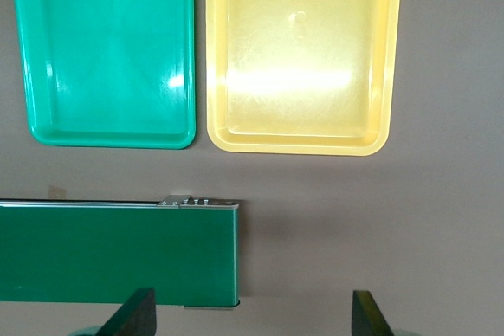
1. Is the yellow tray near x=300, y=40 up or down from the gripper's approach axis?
up
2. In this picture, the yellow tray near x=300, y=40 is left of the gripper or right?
right
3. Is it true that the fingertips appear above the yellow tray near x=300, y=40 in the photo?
no
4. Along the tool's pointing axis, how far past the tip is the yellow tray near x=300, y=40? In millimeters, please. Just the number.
354
